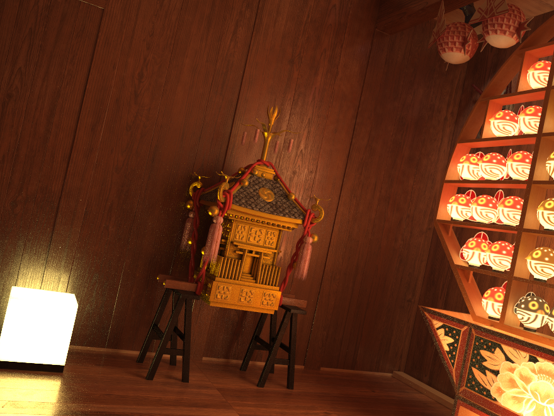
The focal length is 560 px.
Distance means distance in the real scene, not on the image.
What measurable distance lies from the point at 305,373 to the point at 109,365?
121 cm

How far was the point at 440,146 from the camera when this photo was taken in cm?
394

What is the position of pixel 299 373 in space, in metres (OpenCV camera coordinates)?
(0.14, 1.03, 3.44)

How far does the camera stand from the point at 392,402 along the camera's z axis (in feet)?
10.4

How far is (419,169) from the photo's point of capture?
3878 millimetres

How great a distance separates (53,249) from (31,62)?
0.95 meters

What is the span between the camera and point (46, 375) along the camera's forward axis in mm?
2553

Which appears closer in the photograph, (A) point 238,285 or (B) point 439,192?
(A) point 238,285

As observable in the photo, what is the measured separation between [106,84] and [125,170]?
46cm

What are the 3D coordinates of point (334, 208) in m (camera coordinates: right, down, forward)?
(0.38, 0.01, 3.63)

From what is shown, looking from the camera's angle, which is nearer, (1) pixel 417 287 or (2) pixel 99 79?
(2) pixel 99 79

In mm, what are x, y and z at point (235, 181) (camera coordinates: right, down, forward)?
(-220, -144, 3038)

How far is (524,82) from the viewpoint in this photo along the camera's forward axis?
2648 millimetres

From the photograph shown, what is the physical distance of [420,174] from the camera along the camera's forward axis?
12.7ft

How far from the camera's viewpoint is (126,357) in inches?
122

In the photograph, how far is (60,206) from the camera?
300 cm

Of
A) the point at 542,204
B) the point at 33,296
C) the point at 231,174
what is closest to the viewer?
the point at 542,204

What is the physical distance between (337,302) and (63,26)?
7.44 ft

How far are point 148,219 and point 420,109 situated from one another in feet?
6.54

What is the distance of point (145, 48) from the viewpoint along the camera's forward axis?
10.3ft

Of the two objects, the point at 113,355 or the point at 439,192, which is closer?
the point at 113,355

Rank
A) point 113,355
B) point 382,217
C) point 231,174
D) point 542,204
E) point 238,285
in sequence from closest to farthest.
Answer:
point 542,204 → point 238,285 → point 113,355 → point 231,174 → point 382,217

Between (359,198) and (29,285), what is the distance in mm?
2012
